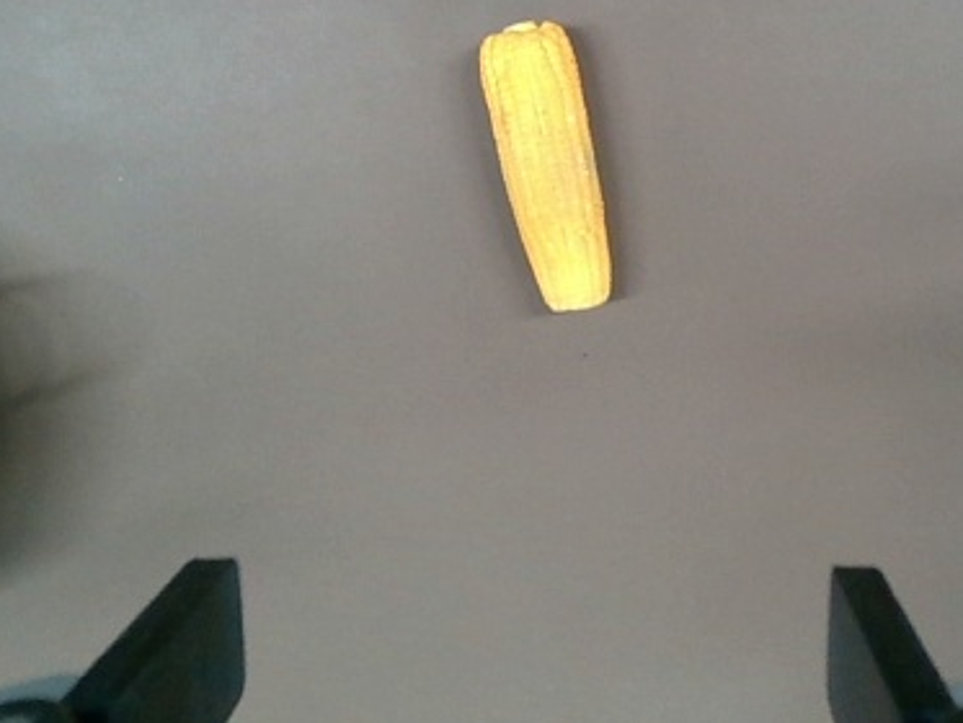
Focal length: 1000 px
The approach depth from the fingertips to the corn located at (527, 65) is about 36.3 cm.
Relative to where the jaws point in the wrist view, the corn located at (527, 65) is 10.1 cm up.
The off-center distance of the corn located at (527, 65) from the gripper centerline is 2.8 cm left.
